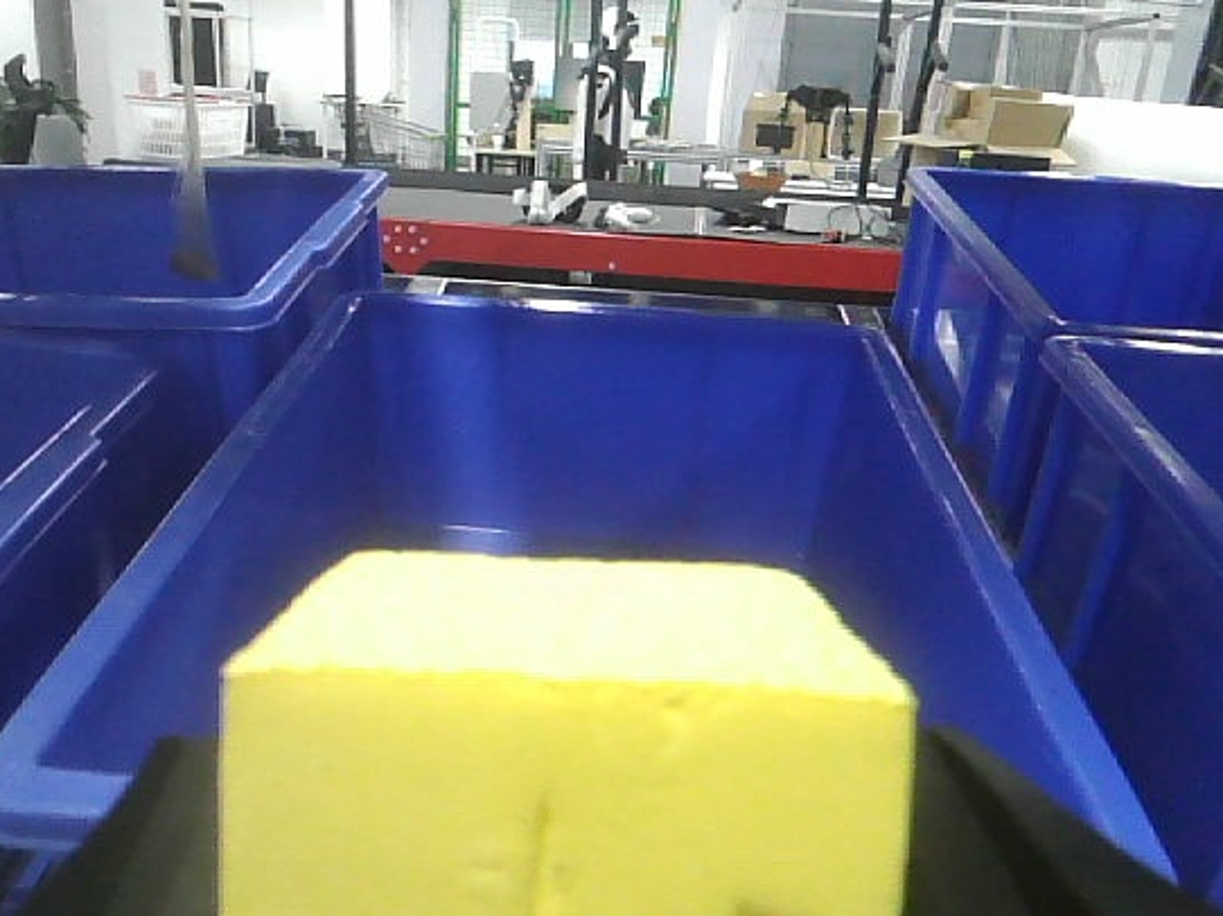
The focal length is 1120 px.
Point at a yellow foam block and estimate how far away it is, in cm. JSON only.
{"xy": [562, 824], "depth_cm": 7.9}
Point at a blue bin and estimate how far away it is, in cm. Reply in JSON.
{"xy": [1149, 540], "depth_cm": 55.1}
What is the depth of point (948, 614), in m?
0.478
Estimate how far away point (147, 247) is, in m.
0.896
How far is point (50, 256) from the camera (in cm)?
90.2
